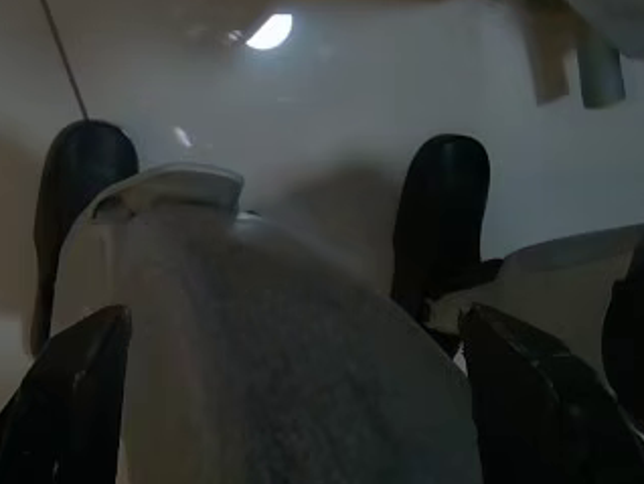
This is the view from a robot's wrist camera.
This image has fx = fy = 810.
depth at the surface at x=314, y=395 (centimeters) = 14.4
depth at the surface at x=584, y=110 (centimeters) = 70.4
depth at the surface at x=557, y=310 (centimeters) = 45.2
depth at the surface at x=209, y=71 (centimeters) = 60.4
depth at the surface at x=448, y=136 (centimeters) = 66.2
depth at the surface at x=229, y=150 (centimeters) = 61.6
